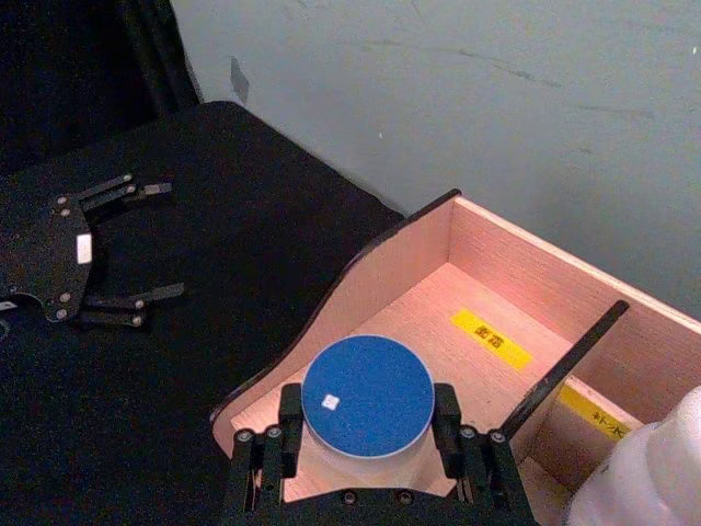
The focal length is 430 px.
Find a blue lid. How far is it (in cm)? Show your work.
Pixel: (366, 395)
Edge pixels: (301, 396), (433, 396)
Size in the image = 433 - 301 = 132 px
Real size ≈ 4.6 cm
Depth = focal length * real size / size in the image = 430 * 4.6 / 132 = 15.0 cm
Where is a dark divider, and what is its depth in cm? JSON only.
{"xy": [564, 366], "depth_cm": 18.0}
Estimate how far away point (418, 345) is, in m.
0.25
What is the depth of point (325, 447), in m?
0.14
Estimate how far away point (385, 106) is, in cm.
40.9
